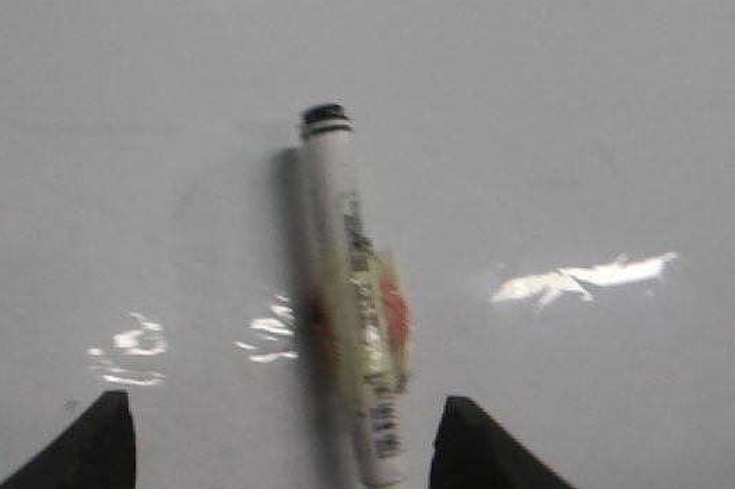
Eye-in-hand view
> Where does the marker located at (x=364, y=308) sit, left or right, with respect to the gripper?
Right
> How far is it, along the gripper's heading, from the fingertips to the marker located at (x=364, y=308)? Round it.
~8 cm
